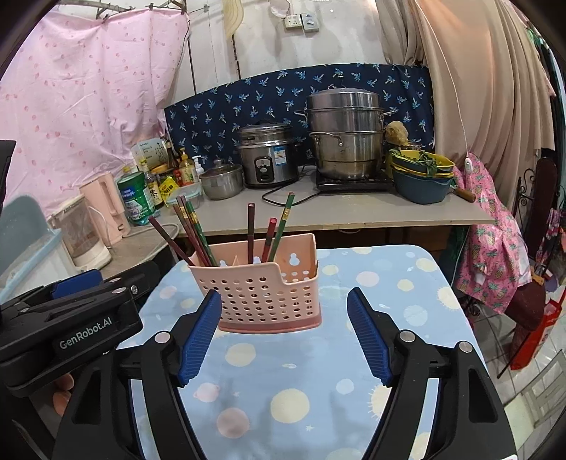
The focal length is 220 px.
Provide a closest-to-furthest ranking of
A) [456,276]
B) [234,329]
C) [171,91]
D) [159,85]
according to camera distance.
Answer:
[234,329], [456,276], [159,85], [171,91]

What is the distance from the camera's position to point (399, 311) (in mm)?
332

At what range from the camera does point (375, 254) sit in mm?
483

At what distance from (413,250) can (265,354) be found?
41.2cm

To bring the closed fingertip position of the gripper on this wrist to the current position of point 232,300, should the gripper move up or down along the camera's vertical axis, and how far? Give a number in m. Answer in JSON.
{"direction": "down", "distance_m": 0.058}

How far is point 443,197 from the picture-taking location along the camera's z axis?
610mm

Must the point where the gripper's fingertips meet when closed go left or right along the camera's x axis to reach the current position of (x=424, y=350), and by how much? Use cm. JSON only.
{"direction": "right", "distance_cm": 4.9}

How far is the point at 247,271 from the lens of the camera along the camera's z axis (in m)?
0.28

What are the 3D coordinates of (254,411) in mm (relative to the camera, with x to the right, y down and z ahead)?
(-41, 234, 225)

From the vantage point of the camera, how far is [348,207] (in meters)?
0.65

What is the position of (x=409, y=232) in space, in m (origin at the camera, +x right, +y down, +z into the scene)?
(0.433, -0.019, 0.674)

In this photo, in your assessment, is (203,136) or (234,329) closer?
(234,329)

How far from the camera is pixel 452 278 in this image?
2.298 ft

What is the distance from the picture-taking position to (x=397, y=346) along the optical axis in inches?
2.59

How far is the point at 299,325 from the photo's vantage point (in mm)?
343

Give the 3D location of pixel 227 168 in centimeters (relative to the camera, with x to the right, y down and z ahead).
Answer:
(-23.0, -28.2, 83.8)

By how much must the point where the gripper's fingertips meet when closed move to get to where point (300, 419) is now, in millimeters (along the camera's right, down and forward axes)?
(20, 197, 81)

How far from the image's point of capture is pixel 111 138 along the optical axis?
0.67 metres

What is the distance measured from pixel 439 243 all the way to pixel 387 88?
759 millimetres

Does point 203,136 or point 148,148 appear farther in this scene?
point 203,136

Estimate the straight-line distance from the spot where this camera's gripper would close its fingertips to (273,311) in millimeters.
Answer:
208

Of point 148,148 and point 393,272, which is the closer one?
point 393,272

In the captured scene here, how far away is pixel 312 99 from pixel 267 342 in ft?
2.41

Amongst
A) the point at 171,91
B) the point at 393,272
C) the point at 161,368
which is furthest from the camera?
the point at 171,91

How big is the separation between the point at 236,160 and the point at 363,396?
1188 millimetres

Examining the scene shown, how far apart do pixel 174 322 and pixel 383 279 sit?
17.11 inches

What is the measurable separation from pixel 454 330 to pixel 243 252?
0.39m
